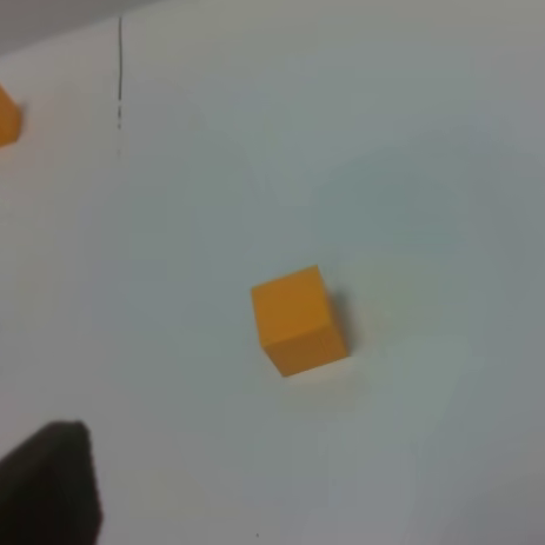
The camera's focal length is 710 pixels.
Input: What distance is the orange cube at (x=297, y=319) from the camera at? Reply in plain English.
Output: Its depth is about 38.0 cm.
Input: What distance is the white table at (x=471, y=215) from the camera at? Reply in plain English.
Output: Its depth is about 45.3 cm.
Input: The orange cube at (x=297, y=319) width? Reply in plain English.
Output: Somewhere near 4.1 cm.
